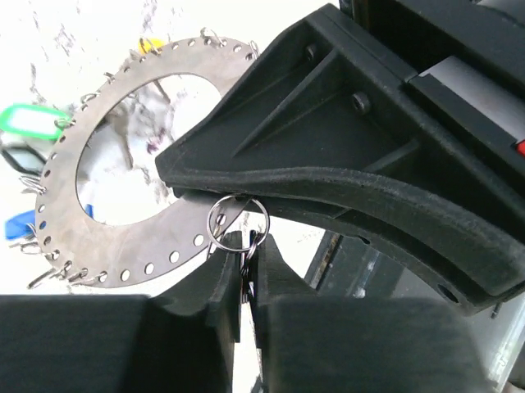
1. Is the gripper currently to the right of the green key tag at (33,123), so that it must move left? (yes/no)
yes
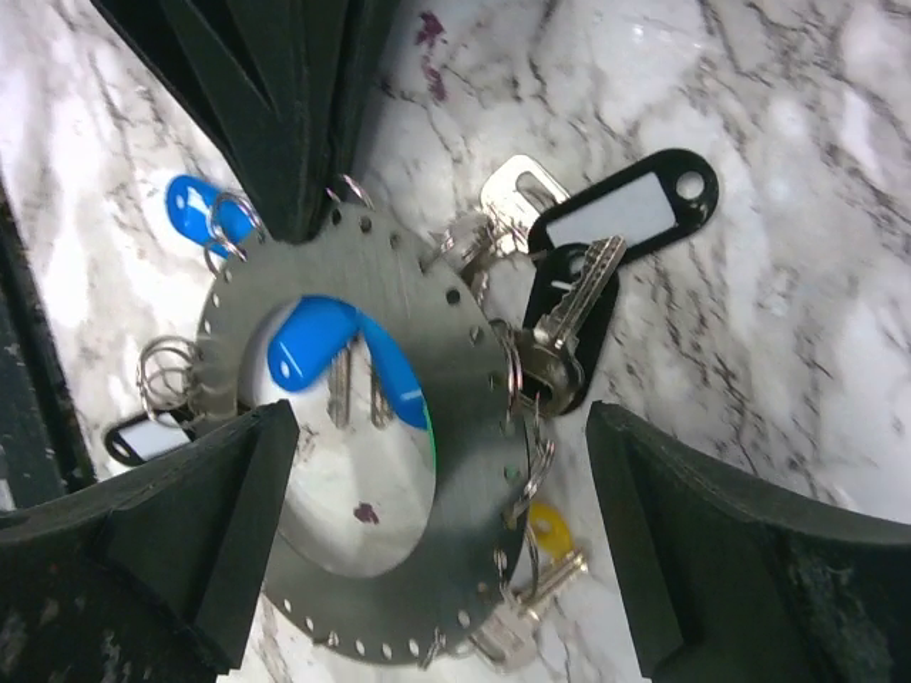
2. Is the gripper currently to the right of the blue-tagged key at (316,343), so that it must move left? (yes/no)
yes
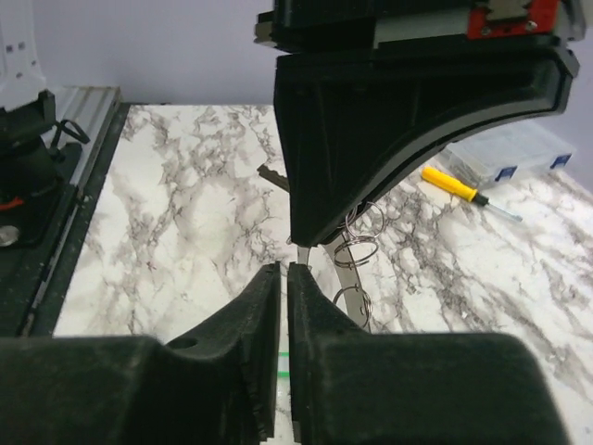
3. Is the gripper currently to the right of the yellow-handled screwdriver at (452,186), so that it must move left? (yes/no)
no
